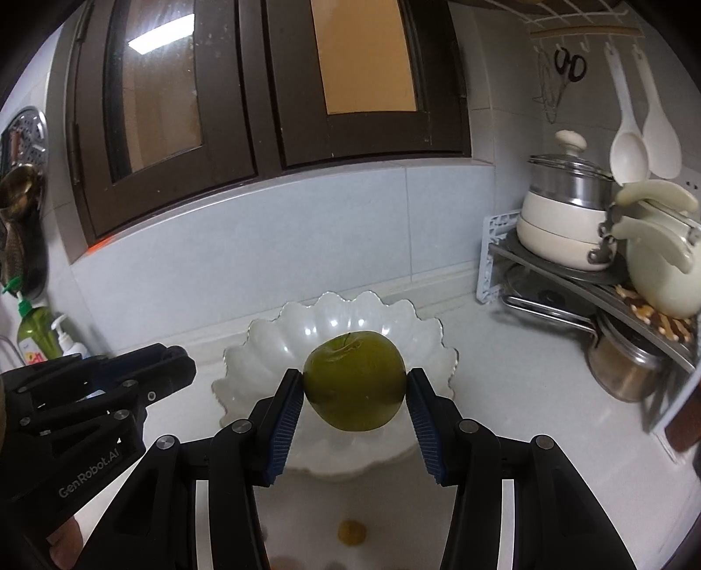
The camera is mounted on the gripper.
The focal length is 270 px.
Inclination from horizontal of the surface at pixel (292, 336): 52°
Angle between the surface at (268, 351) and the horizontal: 53°
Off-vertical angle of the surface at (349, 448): 77°
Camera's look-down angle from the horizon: 28°
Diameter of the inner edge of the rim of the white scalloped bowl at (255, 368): 26 cm
